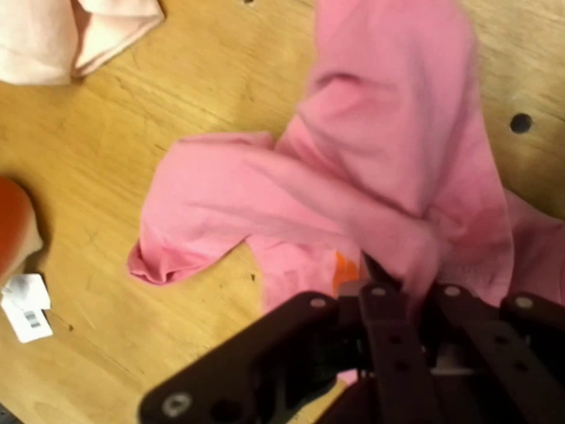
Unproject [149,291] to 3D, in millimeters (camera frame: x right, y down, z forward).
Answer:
(-99, 59, 329)

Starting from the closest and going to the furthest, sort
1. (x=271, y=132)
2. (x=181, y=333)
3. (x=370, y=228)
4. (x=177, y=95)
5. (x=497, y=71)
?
(x=370, y=228)
(x=497, y=71)
(x=271, y=132)
(x=177, y=95)
(x=181, y=333)

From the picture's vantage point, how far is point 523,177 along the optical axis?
198 mm

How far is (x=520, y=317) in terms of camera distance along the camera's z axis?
0.112 m

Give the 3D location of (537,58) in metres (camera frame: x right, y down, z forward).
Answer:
(0.113, -0.068, 0.185)

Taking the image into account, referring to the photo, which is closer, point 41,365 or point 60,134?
point 60,134

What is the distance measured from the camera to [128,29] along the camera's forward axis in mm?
279

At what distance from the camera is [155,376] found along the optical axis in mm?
349

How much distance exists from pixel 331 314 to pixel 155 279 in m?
0.193

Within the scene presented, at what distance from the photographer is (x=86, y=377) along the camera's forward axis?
38.9cm

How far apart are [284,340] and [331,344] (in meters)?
0.021

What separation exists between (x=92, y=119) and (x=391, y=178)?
24.6 cm

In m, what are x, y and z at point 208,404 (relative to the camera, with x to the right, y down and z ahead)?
(-0.014, 0.037, 0.085)

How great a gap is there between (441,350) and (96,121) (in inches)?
10.98

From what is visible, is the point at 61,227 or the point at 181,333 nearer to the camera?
the point at 181,333

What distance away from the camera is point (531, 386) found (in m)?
0.078

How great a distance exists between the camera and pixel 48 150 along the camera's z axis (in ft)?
1.124

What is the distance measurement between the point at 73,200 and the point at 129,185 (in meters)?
0.060

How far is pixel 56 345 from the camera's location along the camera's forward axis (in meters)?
0.397

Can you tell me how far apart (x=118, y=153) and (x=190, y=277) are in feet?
0.328

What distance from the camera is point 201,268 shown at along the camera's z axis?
0.287 metres

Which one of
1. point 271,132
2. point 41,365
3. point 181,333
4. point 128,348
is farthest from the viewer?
point 41,365

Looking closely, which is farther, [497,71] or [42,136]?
[42,136]
